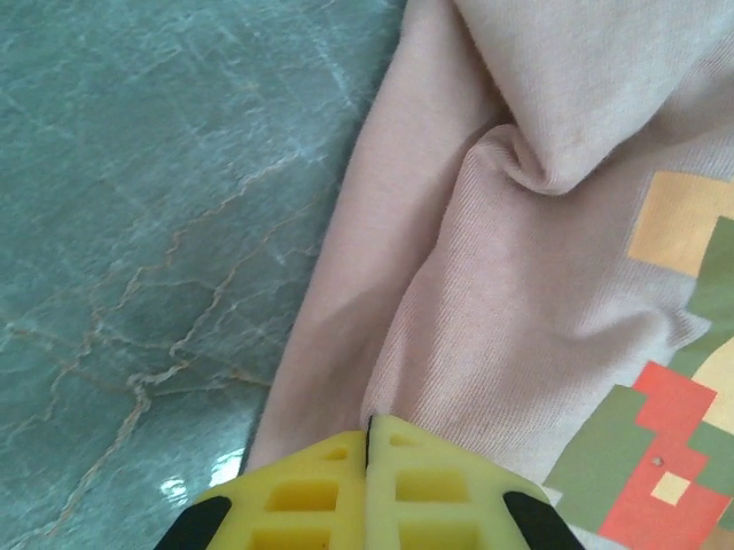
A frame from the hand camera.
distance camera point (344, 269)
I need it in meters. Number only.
0.112
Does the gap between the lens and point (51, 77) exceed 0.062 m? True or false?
True.
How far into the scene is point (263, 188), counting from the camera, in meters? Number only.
0.110
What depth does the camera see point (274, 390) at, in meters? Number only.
0.114
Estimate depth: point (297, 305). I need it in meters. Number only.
0.116
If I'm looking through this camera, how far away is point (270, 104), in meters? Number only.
0.108
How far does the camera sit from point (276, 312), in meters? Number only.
0.115
